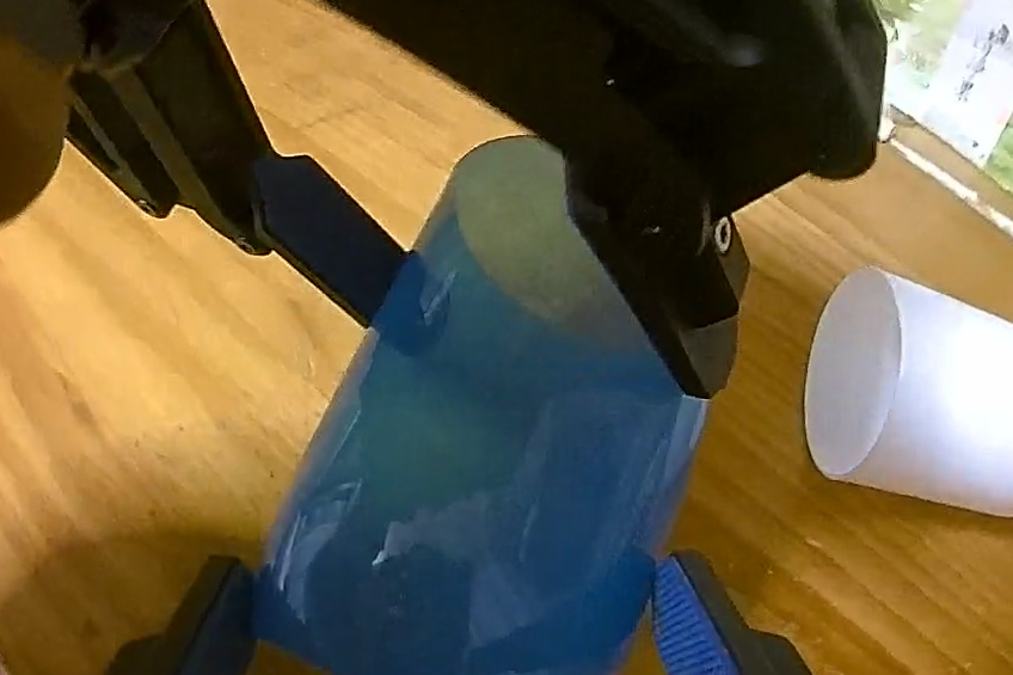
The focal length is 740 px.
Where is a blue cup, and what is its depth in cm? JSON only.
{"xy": [470, 529], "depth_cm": 10.9}
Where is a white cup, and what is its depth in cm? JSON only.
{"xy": [927, 394], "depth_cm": 16.5}
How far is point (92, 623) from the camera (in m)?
0.156
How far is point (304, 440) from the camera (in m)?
0.196
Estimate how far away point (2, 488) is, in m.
0.174
